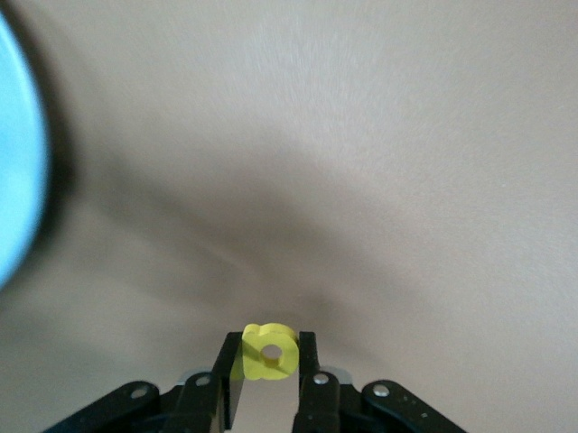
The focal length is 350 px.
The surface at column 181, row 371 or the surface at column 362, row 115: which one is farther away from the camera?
the surface at column 181, row 371

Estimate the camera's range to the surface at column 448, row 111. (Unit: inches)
about 7 in

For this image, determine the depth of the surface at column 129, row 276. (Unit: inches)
about 7 in

